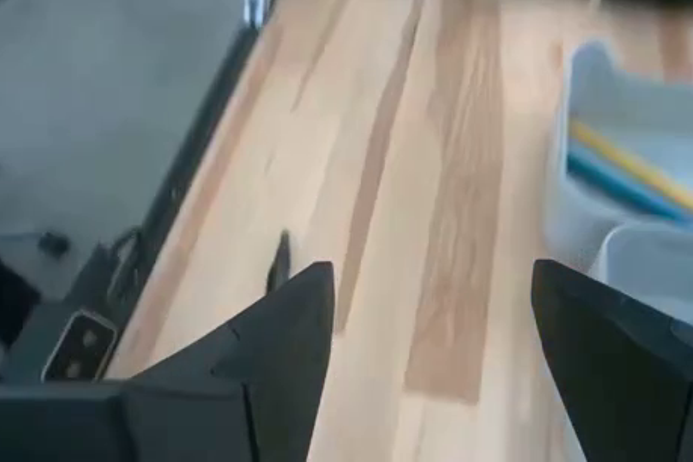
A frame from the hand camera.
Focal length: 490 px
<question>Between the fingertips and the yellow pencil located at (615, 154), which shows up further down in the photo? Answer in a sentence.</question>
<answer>The fingertips are further down in the photo.</answer>
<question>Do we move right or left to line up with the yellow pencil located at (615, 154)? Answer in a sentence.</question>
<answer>The side of the gripper that the yellow pencil located at (615, 154) is on is the right.</answer>
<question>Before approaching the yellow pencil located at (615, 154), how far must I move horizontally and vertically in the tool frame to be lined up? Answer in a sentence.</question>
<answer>The alignment correction needed for the yellow pencil located at (615, 154) in the tool frame is 0.167 meters to the right and 0.049 meters down.</answer>
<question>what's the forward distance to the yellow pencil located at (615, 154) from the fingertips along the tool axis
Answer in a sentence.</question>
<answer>Only counting the approach direction, the yellow pencil located at (615, 154) is forward of the fingertip plane by 0.271 meters.</answer>
